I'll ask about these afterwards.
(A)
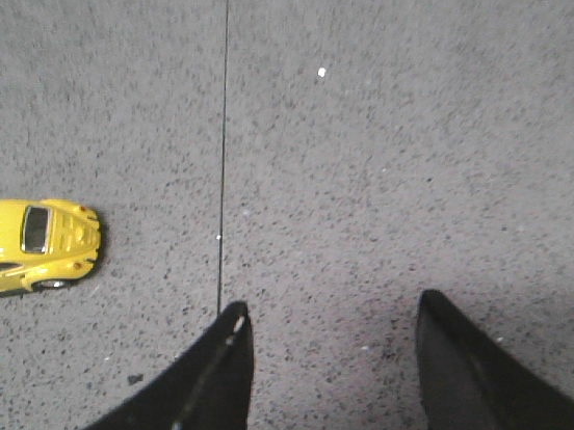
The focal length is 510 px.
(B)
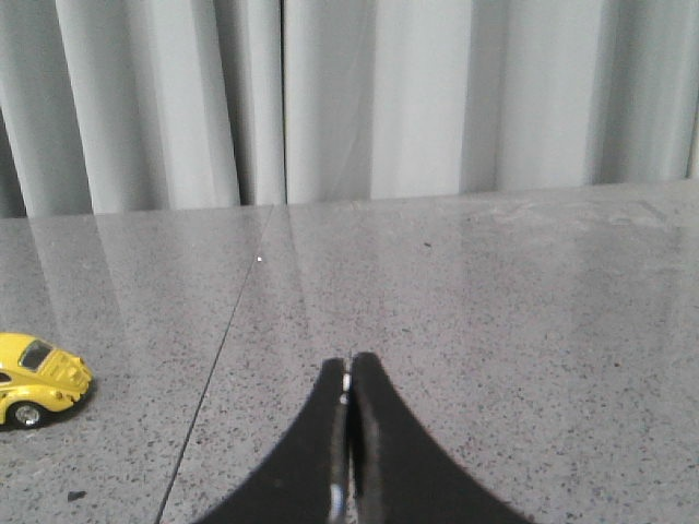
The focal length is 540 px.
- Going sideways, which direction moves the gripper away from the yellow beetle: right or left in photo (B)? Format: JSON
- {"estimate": "right"}
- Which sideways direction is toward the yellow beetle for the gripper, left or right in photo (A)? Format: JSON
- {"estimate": "left"}
